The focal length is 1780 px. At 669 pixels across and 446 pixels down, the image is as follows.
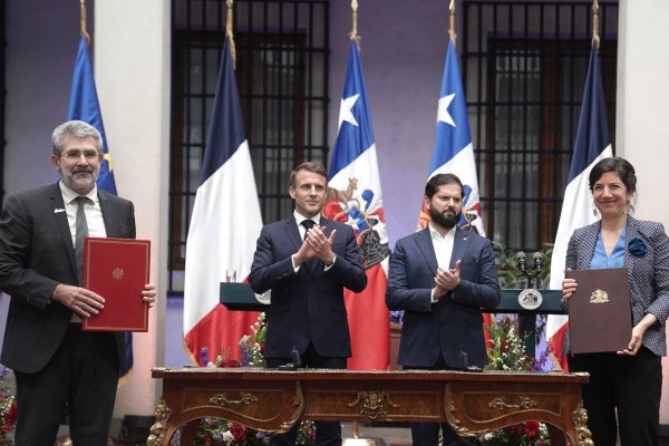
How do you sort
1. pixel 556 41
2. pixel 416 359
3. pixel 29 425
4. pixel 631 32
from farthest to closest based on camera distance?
pixel 556 41 > pixel 631 32 > pixel 416 359 > pixel 29 425

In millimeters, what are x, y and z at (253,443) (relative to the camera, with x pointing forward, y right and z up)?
(10335, -468, -1275)

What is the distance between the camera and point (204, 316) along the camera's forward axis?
40.9 ft

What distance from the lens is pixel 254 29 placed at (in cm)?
1522

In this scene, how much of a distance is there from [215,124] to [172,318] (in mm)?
2442

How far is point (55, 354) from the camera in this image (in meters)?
7.40

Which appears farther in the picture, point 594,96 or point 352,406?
point 594,96

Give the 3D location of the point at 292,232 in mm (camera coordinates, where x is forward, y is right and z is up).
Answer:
(9336, -219, -50)

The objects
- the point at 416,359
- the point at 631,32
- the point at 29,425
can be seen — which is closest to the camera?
the point at 29,425

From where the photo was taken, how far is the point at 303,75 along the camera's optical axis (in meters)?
15.2

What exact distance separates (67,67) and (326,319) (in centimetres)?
677

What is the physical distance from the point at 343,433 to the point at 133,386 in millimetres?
2012

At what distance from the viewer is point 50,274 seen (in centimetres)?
754

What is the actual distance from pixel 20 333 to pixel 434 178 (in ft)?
8.59

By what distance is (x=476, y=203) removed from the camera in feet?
41.0

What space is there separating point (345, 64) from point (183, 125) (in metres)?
1.47

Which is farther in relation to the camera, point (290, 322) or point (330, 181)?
point (330, 181)

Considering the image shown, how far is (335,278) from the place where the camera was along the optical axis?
903cm

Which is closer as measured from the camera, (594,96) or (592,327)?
(592,327)

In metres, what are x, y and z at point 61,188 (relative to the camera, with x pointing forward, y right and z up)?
(7.78, -1.19, 0.15)

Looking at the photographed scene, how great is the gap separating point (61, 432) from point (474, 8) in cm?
516

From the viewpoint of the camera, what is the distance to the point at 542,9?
49.3 ft

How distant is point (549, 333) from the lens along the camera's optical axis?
12326mm
